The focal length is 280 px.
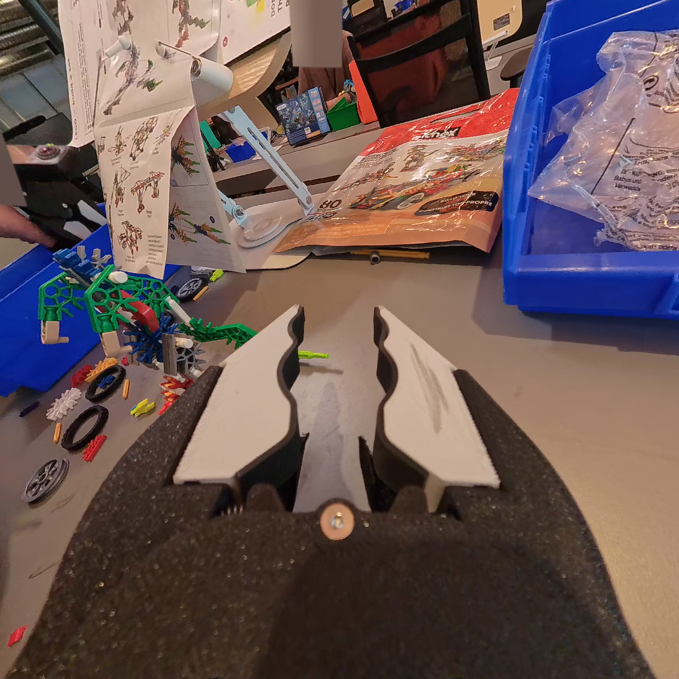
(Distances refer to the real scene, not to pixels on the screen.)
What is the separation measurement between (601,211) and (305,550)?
0.199 meters

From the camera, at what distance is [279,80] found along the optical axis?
3.095 m

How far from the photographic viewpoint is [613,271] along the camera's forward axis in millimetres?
129

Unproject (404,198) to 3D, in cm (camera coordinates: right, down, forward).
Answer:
(7.4, -16.1, 32.4)

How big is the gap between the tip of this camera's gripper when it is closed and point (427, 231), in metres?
0.142

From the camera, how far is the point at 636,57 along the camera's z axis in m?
0.185

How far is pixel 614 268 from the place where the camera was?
0.424 ft

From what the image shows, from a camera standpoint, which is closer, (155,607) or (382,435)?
(155,607)

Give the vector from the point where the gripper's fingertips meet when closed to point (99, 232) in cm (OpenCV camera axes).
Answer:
(-30.8, -12.3, 21.4)

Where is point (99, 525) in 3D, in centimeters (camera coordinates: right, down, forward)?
(-4.5, 3.5, 5.4)

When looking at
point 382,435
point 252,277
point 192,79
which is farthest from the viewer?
point 252,277

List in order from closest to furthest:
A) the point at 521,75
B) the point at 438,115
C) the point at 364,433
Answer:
the point at 364,433 < the point at 438,115 < the point at 521,75

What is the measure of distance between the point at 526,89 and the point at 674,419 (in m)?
0.185

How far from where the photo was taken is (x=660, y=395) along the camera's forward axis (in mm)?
137

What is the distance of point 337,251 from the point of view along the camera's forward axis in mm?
305

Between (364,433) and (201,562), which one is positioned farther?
(364,433)

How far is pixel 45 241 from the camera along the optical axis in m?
0.410

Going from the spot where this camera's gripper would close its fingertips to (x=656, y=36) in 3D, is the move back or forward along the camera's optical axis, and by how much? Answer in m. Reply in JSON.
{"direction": "forward", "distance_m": 0.034}

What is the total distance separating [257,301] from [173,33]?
0.815 feet

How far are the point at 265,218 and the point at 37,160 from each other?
0.265 m

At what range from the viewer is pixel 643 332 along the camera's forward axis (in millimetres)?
156

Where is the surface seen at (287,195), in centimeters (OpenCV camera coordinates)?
(-9.0, -24.7, 48.9)

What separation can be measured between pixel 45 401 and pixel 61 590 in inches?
17.36

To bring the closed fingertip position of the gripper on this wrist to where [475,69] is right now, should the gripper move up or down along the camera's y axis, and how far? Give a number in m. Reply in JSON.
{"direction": "up", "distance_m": 0.876}

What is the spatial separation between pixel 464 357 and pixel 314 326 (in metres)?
0.129

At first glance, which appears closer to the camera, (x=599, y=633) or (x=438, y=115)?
(x=599, y=633)

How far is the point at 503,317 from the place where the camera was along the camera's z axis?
194 mm
